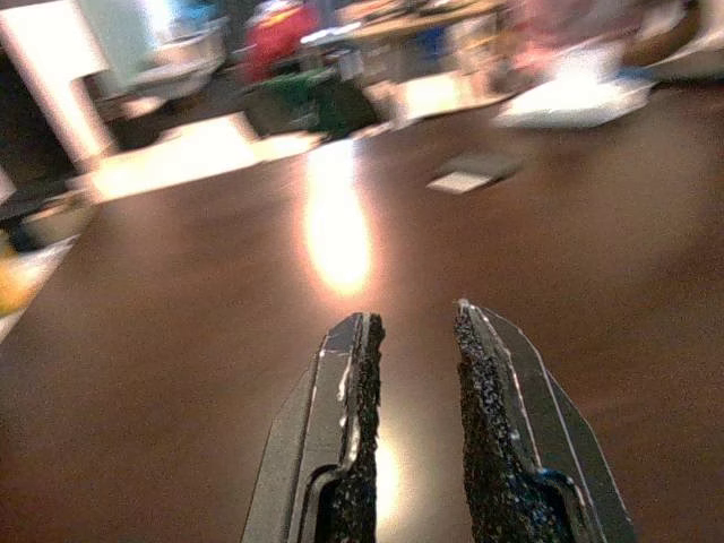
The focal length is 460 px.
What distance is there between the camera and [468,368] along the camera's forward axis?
3.74 inches

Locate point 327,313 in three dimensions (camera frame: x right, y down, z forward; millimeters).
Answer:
(-30, 36, 359)

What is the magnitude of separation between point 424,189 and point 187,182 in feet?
1.478

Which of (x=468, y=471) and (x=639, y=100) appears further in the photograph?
(x=639, y=100)

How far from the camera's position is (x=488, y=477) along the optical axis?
76 millimetres

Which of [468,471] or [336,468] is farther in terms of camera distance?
[468,471]

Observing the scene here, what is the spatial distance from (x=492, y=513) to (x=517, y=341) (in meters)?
0.031

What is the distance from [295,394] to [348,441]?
1.5 centimetres

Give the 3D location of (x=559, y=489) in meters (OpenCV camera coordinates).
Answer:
(0.026, 0.030, 0.062)

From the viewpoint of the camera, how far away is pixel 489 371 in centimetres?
8.4

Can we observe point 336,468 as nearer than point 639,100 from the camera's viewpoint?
Yes

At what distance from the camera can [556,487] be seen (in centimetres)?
6.2

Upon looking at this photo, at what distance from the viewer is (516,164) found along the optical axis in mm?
537

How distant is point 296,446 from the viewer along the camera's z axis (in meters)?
0.070

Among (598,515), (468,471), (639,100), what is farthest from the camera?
(639,100)

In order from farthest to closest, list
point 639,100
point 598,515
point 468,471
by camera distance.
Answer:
point 639,100 > point 468,471 > point 598,515

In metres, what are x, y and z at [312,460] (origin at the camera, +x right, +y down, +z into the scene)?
(-0.008, 0.028, 0.067)

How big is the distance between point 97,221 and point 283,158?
304 mm

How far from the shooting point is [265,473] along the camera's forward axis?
0.067 m

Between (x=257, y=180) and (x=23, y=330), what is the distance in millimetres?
380

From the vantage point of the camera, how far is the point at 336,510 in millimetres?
65

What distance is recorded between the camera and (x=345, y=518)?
6.5 centimetres
